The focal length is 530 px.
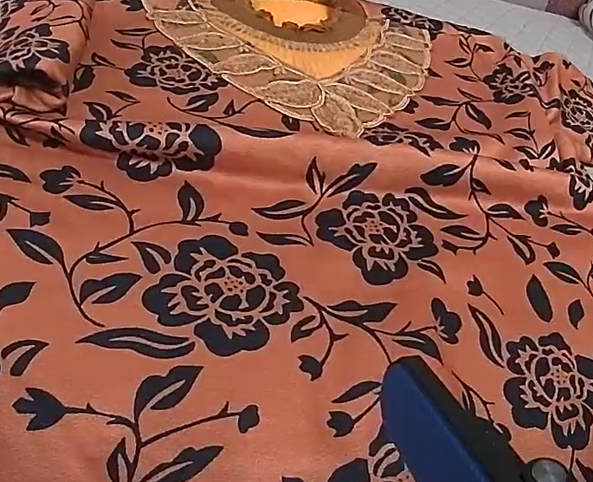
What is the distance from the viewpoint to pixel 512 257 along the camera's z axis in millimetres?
330

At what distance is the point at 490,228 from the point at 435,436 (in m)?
0.27

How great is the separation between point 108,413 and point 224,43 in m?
0.33

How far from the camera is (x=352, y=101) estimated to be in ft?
1.35

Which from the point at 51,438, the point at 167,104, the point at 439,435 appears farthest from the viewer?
the point at 167,104

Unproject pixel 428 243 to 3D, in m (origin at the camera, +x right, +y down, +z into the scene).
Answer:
(0.082, 0.002, 0.320)

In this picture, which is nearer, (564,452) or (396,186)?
(564,452)

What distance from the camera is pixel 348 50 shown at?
46.6 cm

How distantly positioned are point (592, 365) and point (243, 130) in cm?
26.0

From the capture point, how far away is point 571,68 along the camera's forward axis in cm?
52.9

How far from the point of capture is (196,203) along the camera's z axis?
301 millimetres

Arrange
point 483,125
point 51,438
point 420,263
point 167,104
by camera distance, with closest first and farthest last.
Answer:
point 51,438 → point 420,263 → point 167,104 → point 483,125

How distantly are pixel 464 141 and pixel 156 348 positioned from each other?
0.921 ft

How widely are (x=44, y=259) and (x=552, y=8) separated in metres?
0.84

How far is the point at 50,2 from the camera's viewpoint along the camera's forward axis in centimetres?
37.3

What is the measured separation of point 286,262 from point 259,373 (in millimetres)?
68

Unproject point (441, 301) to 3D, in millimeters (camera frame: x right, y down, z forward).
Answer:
(81, 33, 287)

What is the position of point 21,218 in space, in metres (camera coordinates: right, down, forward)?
(-0.146, -0.011, 0.258)

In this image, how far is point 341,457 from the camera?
0.22 m

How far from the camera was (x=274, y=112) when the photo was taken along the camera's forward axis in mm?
378

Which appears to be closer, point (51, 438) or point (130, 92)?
point (51, 438)

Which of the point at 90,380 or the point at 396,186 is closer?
the point at 90,380

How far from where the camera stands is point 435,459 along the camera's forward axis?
9.7cm
